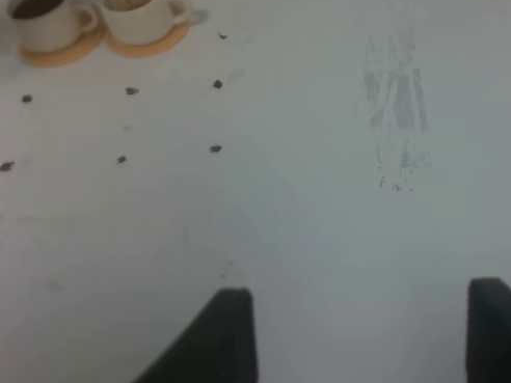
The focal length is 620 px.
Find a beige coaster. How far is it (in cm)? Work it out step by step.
Pixel: (90, 39)
Opposite edges: (24, 60), (99, 42)
Size in pixels = sqrt((99 - 24)^2 + (60 - 42)^2) = 77 px
True size: about 6.6 cm
Distance from the camera = focal length * true size / size in pixels = 620 * 6.6 / 77 = 53.1 cm
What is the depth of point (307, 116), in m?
0.487
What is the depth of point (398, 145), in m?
0.459
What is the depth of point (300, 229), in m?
0.418
